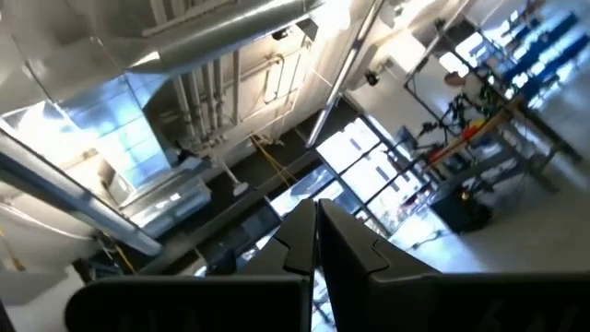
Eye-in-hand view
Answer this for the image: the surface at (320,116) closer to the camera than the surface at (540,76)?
No
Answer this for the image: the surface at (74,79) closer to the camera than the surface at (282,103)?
Yes
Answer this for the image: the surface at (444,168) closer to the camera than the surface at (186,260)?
Yes
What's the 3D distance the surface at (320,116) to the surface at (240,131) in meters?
1.39
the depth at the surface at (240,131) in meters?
4.35
